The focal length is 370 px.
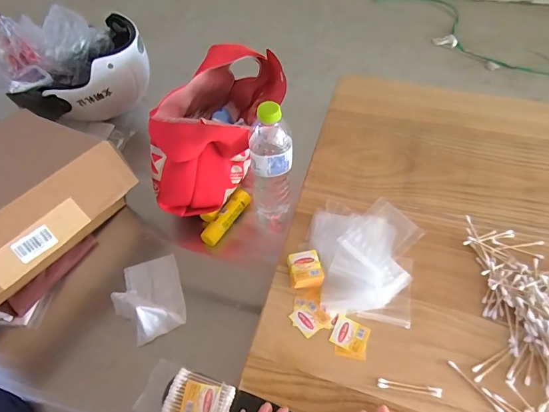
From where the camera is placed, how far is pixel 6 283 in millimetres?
467

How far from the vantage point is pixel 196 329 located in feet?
1.853

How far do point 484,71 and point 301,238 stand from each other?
1.500 m

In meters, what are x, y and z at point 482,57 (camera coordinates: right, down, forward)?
(0.935, -0.672, 1.742)

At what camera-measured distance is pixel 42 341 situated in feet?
1.853

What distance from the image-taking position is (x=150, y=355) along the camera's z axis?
1.752ft

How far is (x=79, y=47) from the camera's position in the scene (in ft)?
2.384

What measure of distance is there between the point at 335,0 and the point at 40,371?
2.218 metres

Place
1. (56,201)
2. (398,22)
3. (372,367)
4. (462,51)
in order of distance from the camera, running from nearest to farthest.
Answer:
(372,367)
(56,201)
(462,51)
(398,22)

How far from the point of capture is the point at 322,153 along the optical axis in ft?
2.239

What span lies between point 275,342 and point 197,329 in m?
0.142

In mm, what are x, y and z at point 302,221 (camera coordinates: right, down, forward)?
(44, 24, 599)

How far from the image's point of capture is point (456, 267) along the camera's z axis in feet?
1.784

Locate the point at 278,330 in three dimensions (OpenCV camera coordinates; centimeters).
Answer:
(0.5, 16.5, 49.7)

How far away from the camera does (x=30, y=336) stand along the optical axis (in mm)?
556

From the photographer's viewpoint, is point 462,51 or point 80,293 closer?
point 80,293

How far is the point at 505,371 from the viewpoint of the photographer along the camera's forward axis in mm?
464

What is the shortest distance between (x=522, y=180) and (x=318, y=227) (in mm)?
361

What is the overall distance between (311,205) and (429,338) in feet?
0.823

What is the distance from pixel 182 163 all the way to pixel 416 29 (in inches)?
70.20

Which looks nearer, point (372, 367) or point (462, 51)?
point (372, 367)

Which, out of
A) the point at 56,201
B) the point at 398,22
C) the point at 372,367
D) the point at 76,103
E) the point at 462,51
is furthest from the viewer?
the point at 398,22
